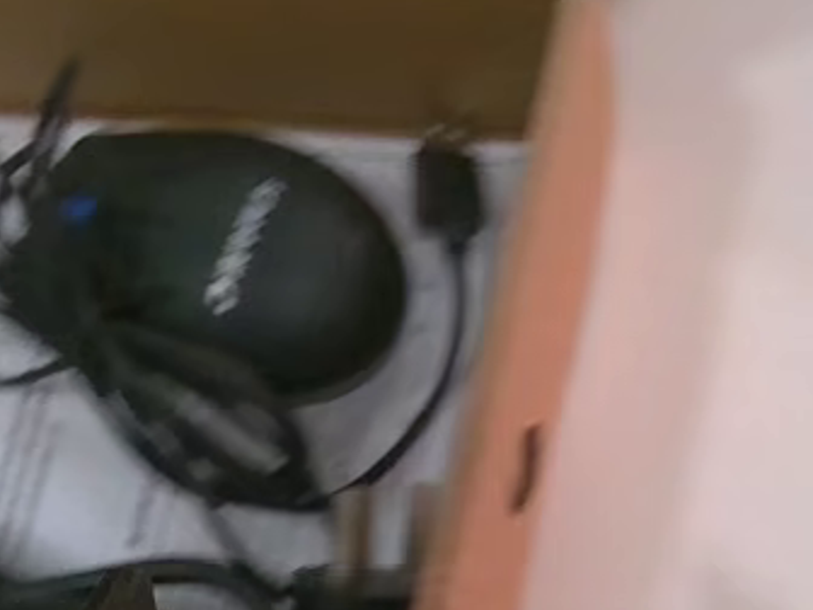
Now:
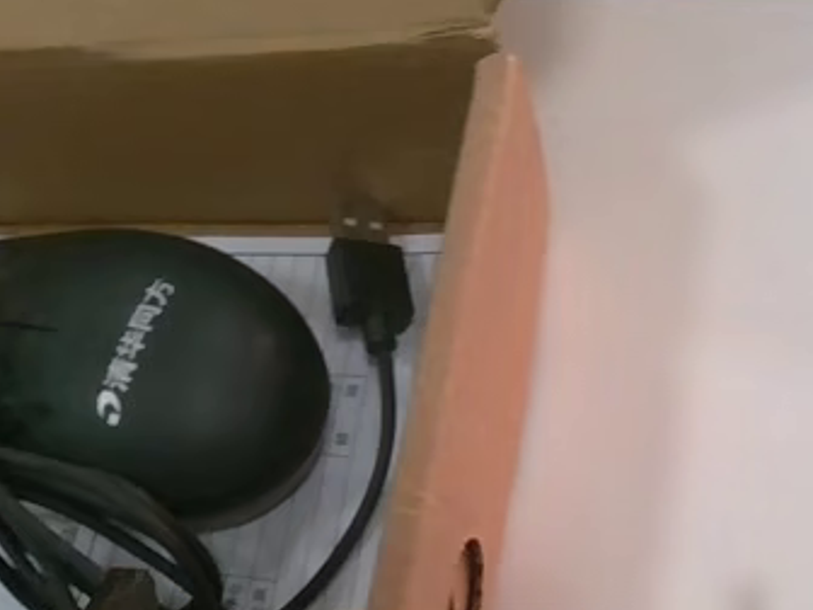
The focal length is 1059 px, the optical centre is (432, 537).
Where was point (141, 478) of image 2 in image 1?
[248, 356]
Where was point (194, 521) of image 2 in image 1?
[291, 397]
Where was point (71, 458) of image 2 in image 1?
[188, 338]
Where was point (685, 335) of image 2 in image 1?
[729, 250]
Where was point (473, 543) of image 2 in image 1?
[531, 429]
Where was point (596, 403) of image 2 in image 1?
[645, 308]
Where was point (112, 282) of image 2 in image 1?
[222, 183]
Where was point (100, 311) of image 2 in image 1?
[212, 209]
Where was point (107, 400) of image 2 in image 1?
[215, 291]
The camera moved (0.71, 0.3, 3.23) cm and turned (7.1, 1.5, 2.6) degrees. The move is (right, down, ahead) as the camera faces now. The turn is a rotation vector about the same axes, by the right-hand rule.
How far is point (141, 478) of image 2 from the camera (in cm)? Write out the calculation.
In image 1: (248, 356)
Lens distortion: small
Corrected for the turn = (248, 356) rotated by (-7.1, -1.5, -2.6) degrees = (217, 497)
Shift in x = 217 - 141 = 76 px
Pixels from centre = 217 - 432 = -215 px
Depth = (focal length × move right - pixels from centre × move ahead) / shift = (1059 × 0.71 - (-215) × 3.23) / 76 = (751.89 - (-694.45)) / 76 = 1446.34 / 76 = 19.0 cm
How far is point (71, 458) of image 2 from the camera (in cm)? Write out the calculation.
In image 1: (188, 338)
Lens distortion: small
Corrected for the turn = (188, 338) rotated by (-7.1, -1.5, -2.6) degrees = (157, 482)
Shift in x = 157 - 71 = 86 px
Pixels from centre = 157 - 432 = -275 px
Depth = (focal length × move right - pixels from centre × move ahead) / shift = (1059 × 0.71 - (-275) × 3.23) / 86 = (751.89 - (-888.25)) / 86 = 1640.14 / 86 = 19.1 cm
